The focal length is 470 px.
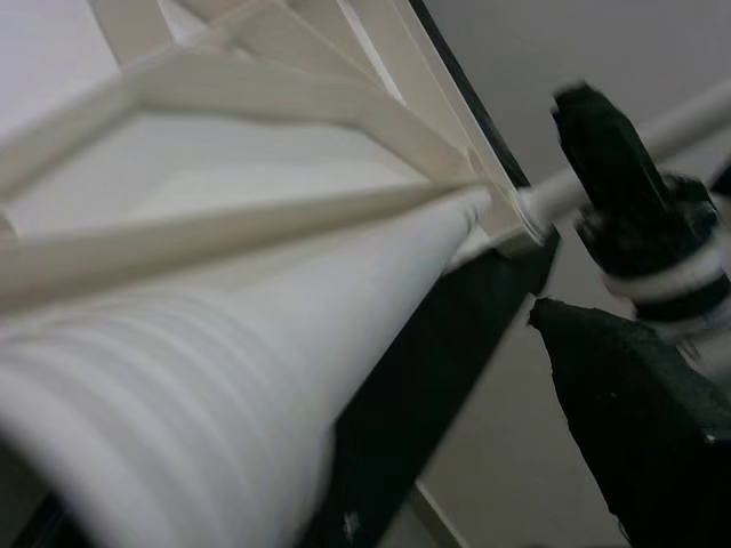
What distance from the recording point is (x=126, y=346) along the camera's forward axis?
6.6cm

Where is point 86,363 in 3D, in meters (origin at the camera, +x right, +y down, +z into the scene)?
(-0.038, 0.012, 0.062)

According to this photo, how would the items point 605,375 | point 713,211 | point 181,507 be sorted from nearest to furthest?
point 181,507, point 605,375, point 713,211

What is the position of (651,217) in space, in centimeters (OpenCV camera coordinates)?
(14.6, -2.8, 24.6)

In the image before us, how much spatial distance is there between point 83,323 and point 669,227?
266mm

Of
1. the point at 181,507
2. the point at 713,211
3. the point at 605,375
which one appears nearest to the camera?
the point at 181,507

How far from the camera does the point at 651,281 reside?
26.6 cm

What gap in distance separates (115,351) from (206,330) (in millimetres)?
14

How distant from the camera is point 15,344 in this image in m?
0.065

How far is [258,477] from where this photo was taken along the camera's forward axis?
0.075m

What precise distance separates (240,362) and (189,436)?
1.5 cm

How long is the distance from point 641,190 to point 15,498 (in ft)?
0.877

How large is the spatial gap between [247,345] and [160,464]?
0.025 metres

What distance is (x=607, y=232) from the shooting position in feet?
0.869

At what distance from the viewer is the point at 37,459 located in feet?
0.175

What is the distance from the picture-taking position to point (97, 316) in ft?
0.240

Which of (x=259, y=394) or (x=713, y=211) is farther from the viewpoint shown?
(x=713, y=211)

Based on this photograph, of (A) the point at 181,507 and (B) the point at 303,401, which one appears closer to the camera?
(A) the point at 181,507

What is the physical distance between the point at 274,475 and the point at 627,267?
255 mm

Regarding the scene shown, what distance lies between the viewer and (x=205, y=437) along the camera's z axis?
2.45 inches

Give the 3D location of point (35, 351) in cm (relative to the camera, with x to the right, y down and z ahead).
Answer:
(-4.5, 1.1, 6.2)

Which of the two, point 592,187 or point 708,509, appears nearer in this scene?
point 708,509

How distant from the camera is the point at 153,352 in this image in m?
0.067
